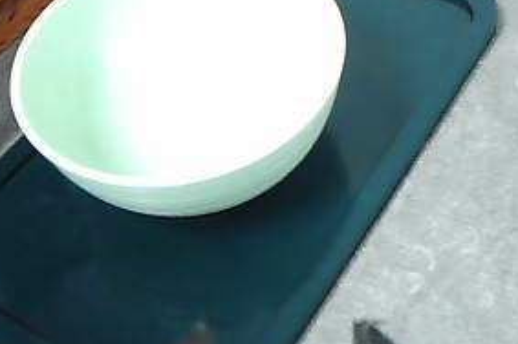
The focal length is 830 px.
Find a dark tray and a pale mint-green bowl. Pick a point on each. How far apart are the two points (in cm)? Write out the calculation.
Dark tray: pixel (74, 284), depth ≈ 33.8 cm
Pale mint-green bowl: pixel (176, 81), depth ≈ 37.1 cm
Difference in the image plane ≈ 9.4 cm
Depth difference = 37.1 - 33.8 = 3.3 cm
Total distance = √(difference in the image plane² + depth difference²) = √(9.4² + 3.3²) = 10.0 cm
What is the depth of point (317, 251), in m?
0.336
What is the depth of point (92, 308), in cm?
33.1
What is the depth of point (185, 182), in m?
0.288
